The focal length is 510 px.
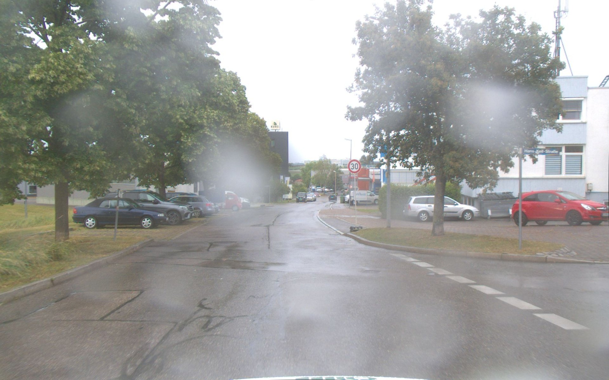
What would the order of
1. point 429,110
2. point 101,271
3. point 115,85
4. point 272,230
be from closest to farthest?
point 101,271 < point 115,85 < point 429,110 < point 272,230

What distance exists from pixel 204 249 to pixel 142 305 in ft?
26.9

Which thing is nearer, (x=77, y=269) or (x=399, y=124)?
(x=77, y=269)

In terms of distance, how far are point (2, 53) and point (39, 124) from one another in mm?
2180

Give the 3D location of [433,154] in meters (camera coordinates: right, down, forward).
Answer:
(3.67, -0.91, 15.14)

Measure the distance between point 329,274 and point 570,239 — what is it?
9333mm

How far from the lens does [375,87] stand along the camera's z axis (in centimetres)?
1461

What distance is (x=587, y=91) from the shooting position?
32.0 meters

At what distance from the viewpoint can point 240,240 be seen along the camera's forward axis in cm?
1750

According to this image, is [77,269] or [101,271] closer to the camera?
[77,269]

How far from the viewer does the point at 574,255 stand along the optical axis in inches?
459

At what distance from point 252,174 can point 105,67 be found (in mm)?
39631

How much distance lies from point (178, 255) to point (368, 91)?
7.03 m

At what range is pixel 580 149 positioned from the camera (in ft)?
118

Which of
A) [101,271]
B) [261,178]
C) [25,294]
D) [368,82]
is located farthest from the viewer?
[261,178]

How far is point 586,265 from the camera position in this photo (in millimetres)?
10311

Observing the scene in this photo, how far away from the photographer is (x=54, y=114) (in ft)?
38.8

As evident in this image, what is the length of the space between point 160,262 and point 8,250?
303 cm

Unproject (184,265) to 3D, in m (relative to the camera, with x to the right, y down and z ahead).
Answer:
(-2.66, 1.59, 10.90)

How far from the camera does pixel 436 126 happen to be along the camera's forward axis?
16593 millimetres

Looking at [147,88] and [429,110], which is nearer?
[147,88]

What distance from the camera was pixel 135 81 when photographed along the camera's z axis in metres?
13.5

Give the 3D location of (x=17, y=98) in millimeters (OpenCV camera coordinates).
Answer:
(-6227, -1801, 10914)
